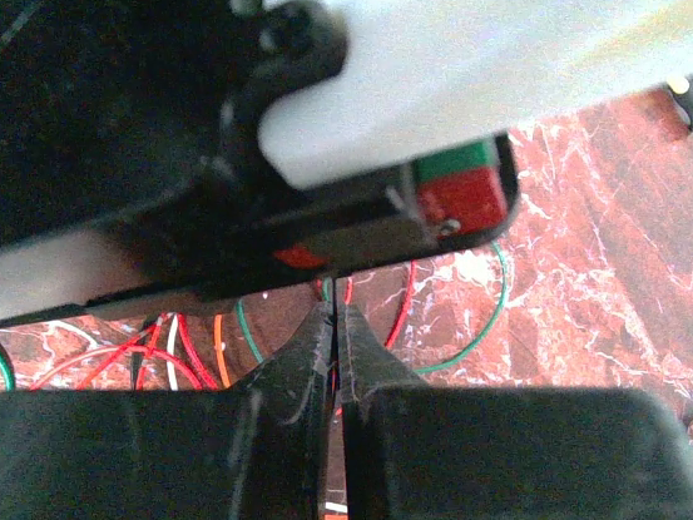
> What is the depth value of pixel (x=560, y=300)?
253 mm
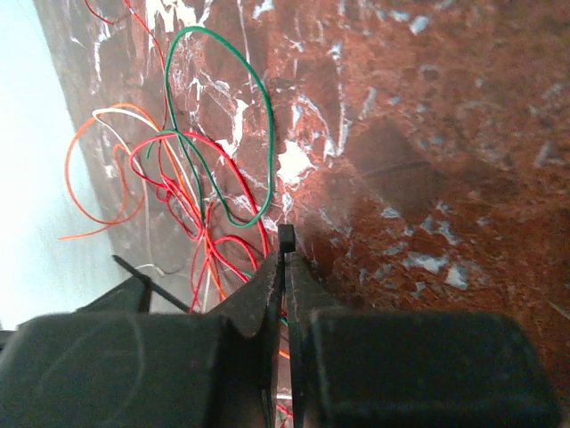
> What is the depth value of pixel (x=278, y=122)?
132 mm
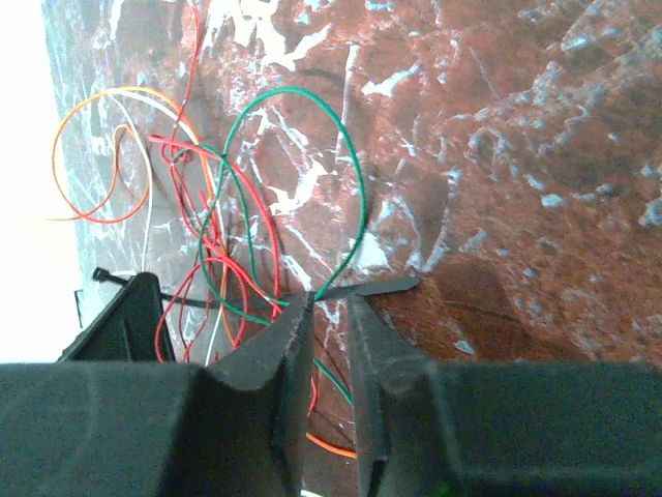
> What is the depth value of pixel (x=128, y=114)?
311 mm
